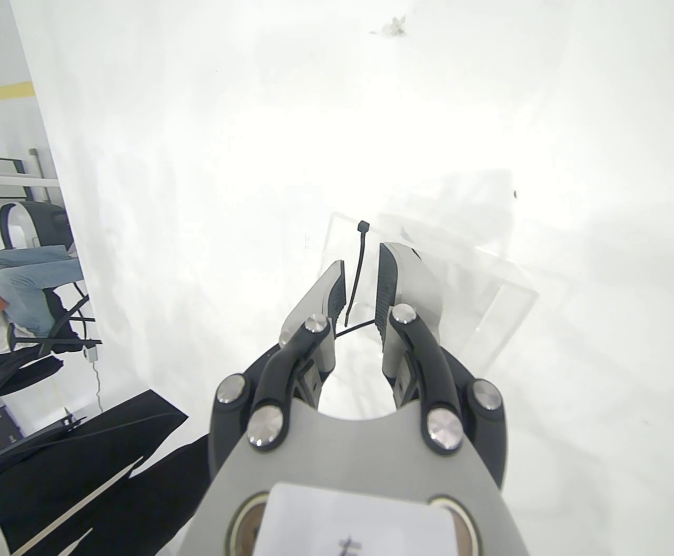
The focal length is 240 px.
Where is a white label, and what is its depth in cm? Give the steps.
Location: (305, 520)
Edge pixels: (263, 519), (452, 519)
Size in the image = 452 - 263 = 189 px
Physical size ≈ 3.4 cm
Distance = focal length * physical size / size in the image = 240 * 3.4 / 189 = 4.3 cm
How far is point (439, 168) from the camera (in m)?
0.126
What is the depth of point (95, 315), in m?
0.408
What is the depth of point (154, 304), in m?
0.305
